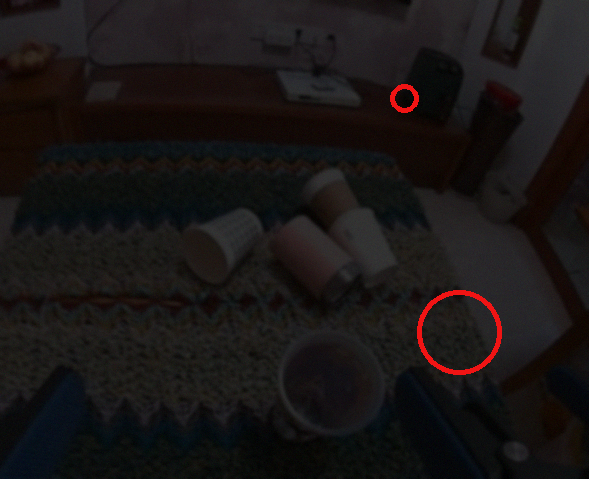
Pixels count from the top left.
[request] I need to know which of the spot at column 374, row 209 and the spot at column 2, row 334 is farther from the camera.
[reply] The spot at column 374, row 209.
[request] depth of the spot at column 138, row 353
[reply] 376 millimetres.
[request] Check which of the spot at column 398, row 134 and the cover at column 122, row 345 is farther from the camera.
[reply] The spot at column 398, row 134.
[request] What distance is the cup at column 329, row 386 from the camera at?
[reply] 362 millimetres.
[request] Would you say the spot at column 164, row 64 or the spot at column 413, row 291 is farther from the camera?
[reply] The spot at column 164, row 64.
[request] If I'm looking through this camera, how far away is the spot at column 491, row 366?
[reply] 457 millimetres.
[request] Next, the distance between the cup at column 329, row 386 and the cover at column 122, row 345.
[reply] 225 millimetres.
